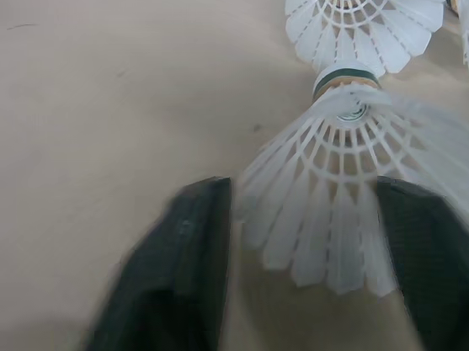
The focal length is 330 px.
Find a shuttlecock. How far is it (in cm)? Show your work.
Position in the image: (369, 8)
Edges: (286, 15), (442, 15)
Size in pixels = 442 - 286 = 156 px
Actual size ~ 7.0 cm
Distance from the camera = focal length * actual size / size in pixels = 330 * 7.0 / 156 = 14.8 cm
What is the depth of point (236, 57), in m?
0.149
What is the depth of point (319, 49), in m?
0.150
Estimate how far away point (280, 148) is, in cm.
11.7
